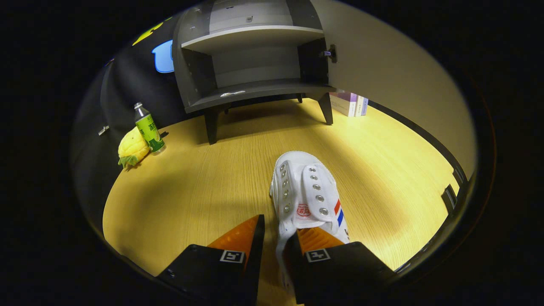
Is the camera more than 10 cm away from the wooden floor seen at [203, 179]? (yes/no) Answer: yes
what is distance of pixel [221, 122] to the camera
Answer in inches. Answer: 16.7 in
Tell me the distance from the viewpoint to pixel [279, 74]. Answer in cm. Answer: 43.7 cm
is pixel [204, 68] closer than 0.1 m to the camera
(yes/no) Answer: no
